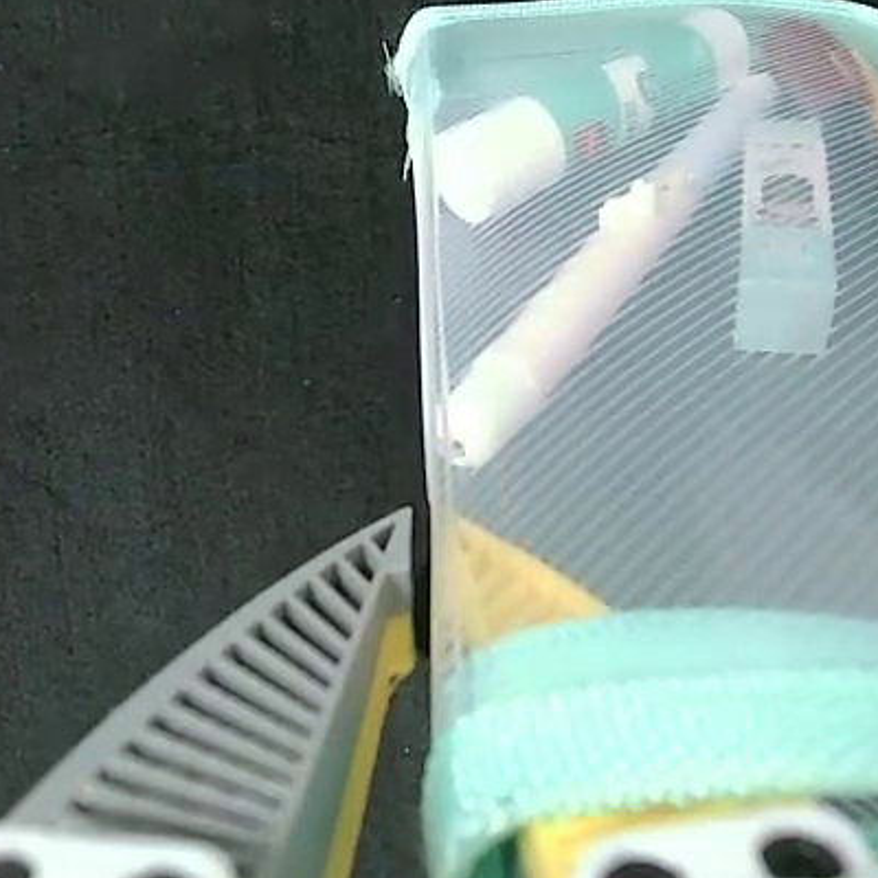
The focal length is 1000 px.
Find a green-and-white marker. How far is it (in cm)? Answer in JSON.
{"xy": [516, 148], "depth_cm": 23.6}
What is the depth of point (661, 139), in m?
0.239
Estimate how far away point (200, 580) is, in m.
0.282
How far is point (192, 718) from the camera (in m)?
0.095
